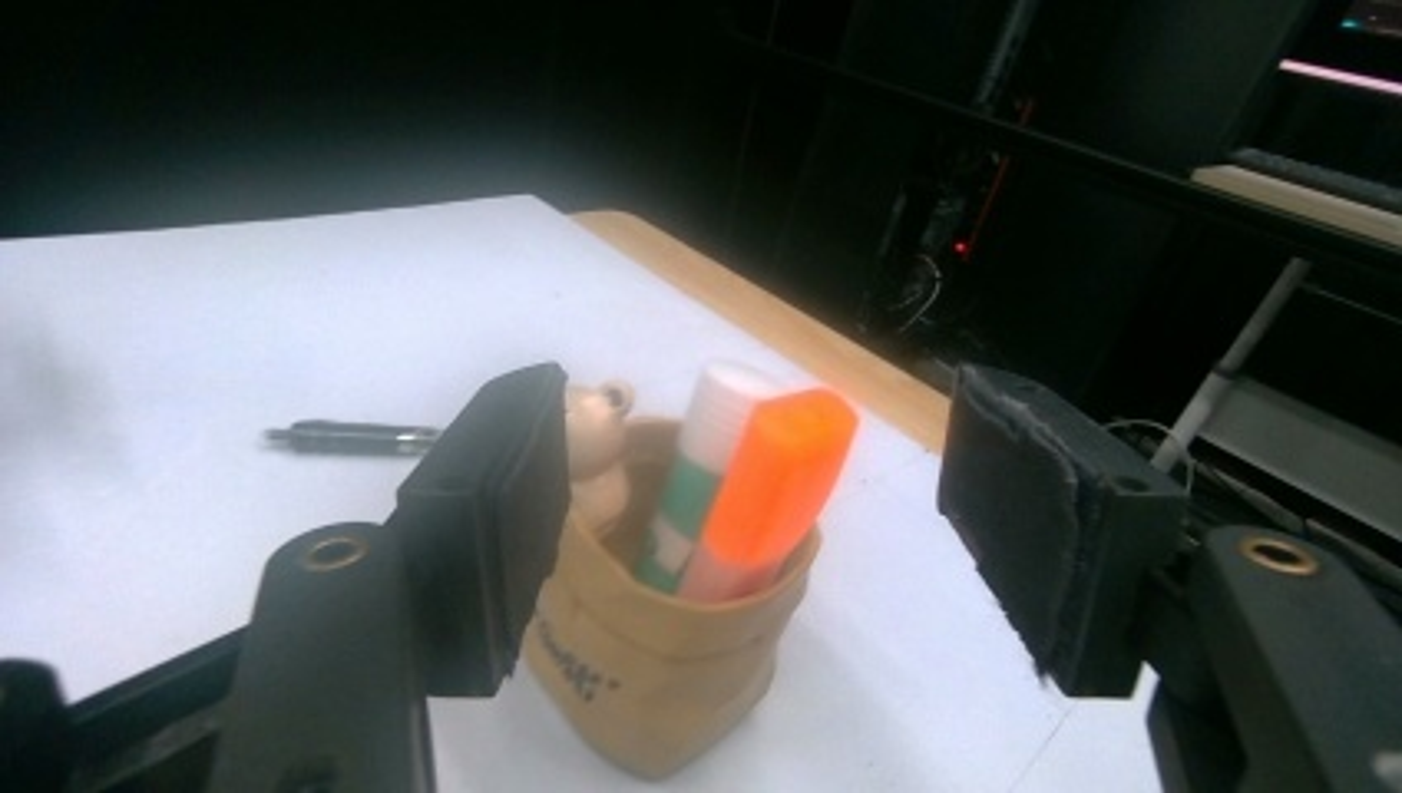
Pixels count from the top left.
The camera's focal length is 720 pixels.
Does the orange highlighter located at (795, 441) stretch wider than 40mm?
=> Nope
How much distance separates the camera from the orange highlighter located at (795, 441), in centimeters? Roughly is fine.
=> 14cm
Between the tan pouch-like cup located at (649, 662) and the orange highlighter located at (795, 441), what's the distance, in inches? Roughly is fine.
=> 3in
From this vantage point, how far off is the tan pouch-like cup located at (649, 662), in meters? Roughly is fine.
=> 0.18m
